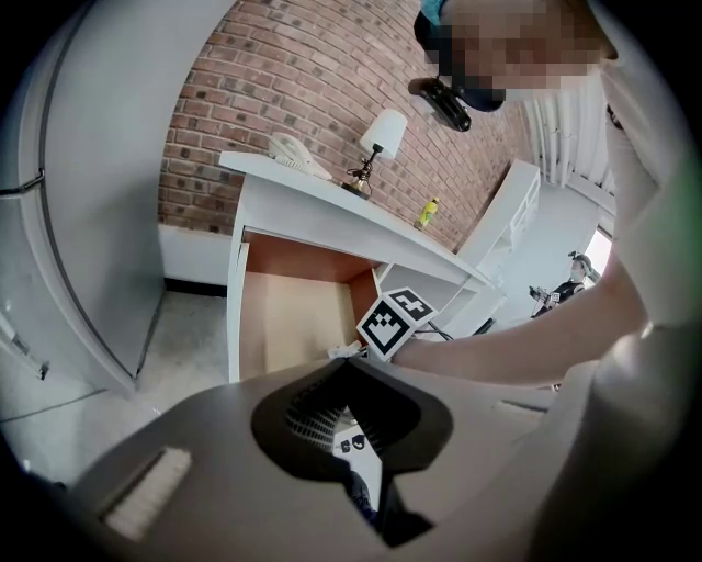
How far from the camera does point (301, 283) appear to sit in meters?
0.390

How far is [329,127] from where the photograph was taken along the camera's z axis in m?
0.547

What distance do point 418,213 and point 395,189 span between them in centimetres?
29.2

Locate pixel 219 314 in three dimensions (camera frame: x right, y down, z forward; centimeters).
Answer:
(-66.1, 19.4, 71.8)

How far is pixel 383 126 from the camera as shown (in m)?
0.490

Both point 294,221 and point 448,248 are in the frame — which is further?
point 448,248

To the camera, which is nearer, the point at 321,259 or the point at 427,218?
the point at 321,259

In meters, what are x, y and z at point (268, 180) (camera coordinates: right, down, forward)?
(-0.097, -0.119, 0.173)

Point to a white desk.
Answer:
(329, 204)

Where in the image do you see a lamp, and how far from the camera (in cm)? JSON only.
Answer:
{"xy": [380, 136], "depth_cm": 50.3}

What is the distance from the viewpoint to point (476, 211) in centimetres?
130.1

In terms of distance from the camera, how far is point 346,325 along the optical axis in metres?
0.408

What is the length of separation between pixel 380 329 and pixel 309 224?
0.600ft

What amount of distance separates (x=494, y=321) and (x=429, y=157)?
3.241 feet

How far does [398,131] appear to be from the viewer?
50.6 cm

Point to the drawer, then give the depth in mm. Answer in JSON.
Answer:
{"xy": [292, 319], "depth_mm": 338}

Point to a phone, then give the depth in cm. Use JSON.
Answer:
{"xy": [296, 154], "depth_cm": 39.2}

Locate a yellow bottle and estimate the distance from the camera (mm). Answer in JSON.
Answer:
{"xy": [427, 212], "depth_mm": 839}

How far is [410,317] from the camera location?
6.92 inches

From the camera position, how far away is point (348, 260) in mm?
355

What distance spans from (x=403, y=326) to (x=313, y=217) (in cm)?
19.3

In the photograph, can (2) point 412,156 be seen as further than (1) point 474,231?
No
